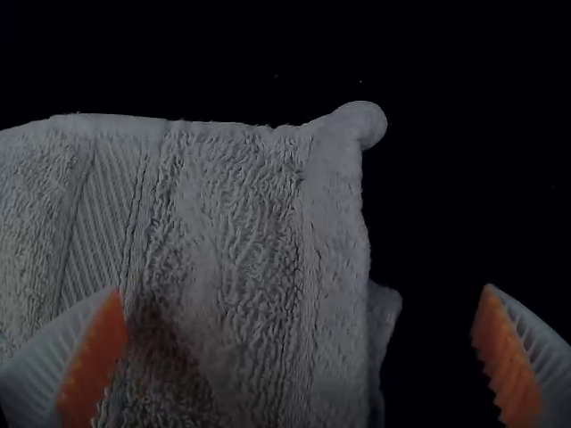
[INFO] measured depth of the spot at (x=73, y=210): 0.14 metres
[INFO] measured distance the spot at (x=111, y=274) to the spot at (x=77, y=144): 0.04 metres
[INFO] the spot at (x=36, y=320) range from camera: 0.13 metres
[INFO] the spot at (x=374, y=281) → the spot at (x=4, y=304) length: 0.11 metres
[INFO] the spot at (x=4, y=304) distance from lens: 0.13 metres
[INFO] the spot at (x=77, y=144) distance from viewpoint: 0.14 metres
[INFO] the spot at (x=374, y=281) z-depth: 0.12 metres
